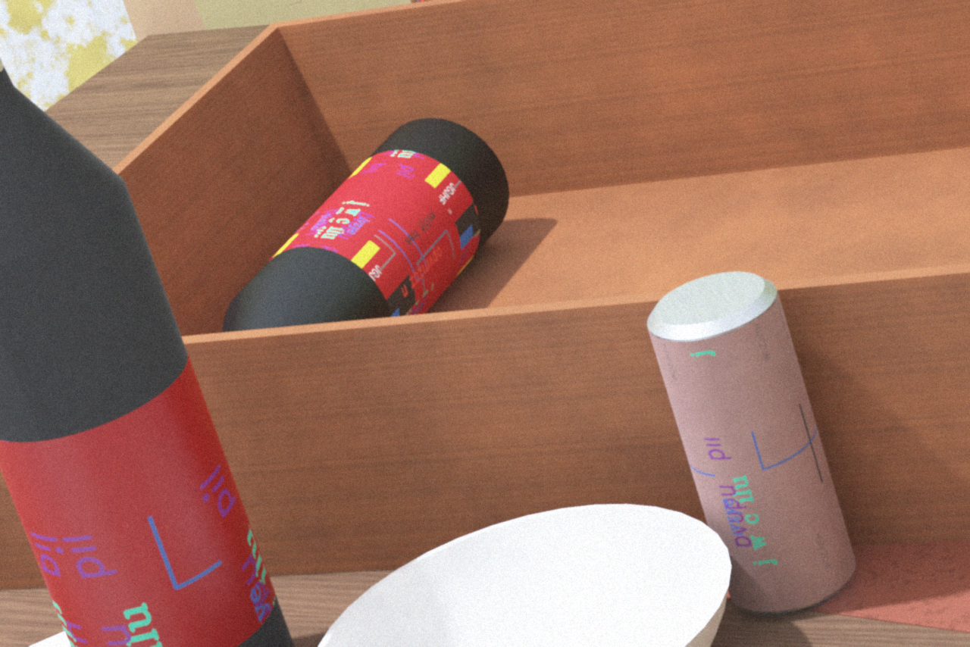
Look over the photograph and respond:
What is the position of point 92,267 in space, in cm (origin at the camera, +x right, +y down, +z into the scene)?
(-15.4, -2.2, 134.7)

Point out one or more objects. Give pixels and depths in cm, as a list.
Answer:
- can (752, 442): 135.0 cm

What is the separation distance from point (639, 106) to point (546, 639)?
0.49 metres

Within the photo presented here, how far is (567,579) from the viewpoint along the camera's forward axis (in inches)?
55.82

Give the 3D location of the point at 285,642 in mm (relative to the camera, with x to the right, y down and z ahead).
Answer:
(-84, 134, 1444)

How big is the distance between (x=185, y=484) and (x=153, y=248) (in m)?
0.40

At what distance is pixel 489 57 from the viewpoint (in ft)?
6.08

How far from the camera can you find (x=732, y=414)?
134.5 centimetres

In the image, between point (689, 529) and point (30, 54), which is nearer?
point (689, 529)

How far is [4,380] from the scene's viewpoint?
1.36m

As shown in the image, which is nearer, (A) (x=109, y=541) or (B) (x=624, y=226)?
(A) (x=109, y=541)

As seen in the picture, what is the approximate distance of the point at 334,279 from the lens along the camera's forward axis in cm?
167.3

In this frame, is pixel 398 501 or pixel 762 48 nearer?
pixel 398 501

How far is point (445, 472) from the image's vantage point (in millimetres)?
1490

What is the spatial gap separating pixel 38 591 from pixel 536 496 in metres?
0.28

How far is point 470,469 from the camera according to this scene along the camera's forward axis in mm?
1483

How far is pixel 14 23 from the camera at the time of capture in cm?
419.2

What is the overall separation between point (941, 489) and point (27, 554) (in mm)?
458
